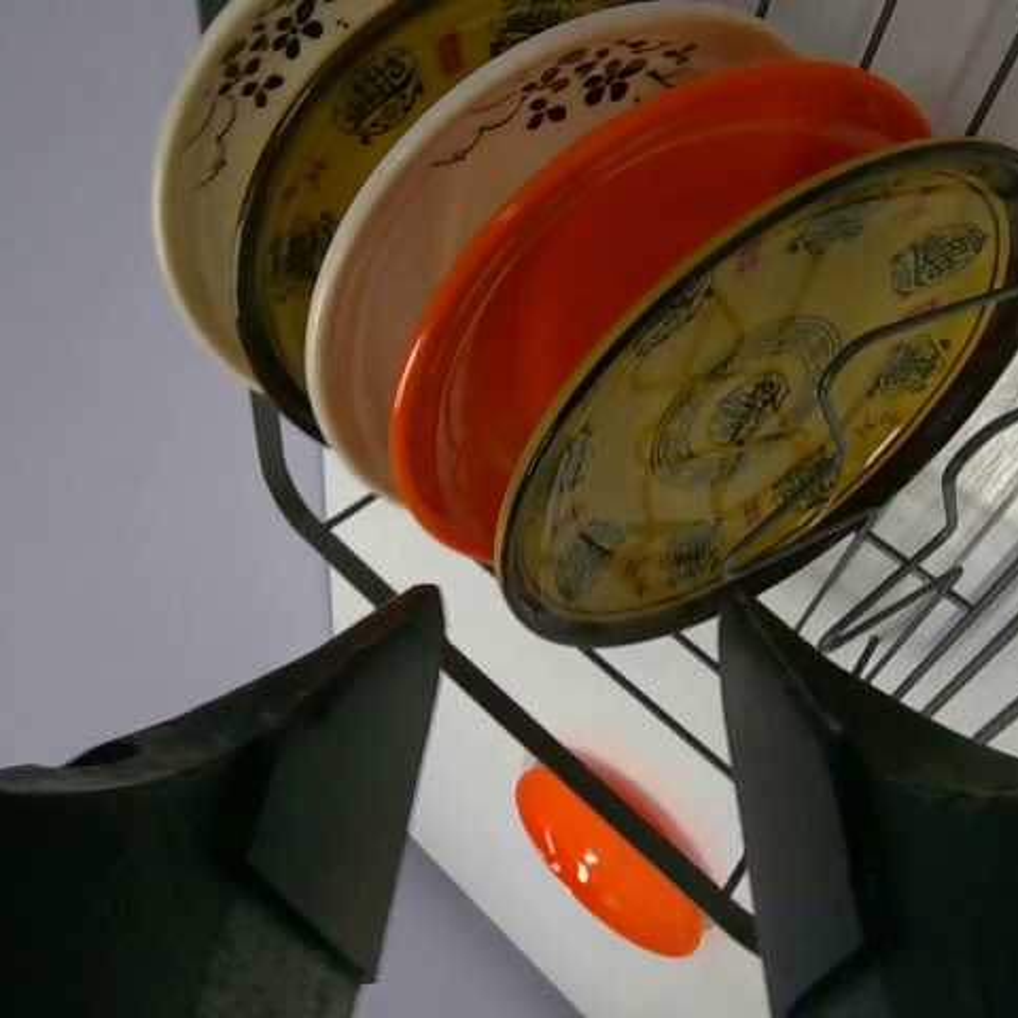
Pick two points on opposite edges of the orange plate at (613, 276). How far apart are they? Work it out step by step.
Physical span ≈ 12.0 cm
Edges: (397, 480), (826, 63)
Span in pixels = √((826 - 397)² + (480 - 63)²) = 598 px
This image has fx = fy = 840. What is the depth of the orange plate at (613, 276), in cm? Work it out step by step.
Depth = focal length × physical span / span in pixels = 840 × 12.0 / 598 = 16.9 cm
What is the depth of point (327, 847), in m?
0.09
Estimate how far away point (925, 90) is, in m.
0.21
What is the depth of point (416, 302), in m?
0.19
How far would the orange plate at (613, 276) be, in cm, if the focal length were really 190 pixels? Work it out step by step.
Depth = focal length × physical span / span in pixels = 190 × 12.0 / 598 = 3.8 cm
